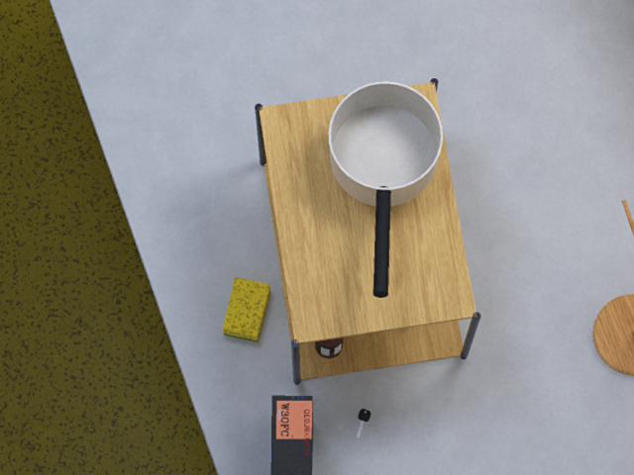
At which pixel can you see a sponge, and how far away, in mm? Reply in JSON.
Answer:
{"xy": [247, 309], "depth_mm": 3181}

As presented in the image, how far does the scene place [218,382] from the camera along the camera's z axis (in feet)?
10.451

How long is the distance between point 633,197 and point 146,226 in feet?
2.670

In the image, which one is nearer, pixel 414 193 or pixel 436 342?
pixel 414 193

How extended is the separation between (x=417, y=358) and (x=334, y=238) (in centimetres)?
32.4

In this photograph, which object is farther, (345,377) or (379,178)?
(345,377)

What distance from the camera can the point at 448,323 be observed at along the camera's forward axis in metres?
3.204

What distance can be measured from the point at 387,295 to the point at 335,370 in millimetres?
386

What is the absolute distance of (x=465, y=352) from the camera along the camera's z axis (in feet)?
10.328

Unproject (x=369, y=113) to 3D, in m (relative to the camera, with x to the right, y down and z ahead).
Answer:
(0.082, -0.192, 3.019)

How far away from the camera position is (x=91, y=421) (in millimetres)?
3920

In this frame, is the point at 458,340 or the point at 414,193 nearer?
the point at 414,193

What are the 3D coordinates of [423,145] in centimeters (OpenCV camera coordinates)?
(16.3, -14.0, 300.5)

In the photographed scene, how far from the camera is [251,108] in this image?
3.316 m

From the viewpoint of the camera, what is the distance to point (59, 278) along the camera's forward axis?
13.129ft

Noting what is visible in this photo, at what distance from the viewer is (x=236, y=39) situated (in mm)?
3351

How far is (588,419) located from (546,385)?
87 millimetres

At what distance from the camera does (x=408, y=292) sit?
2.945 meters
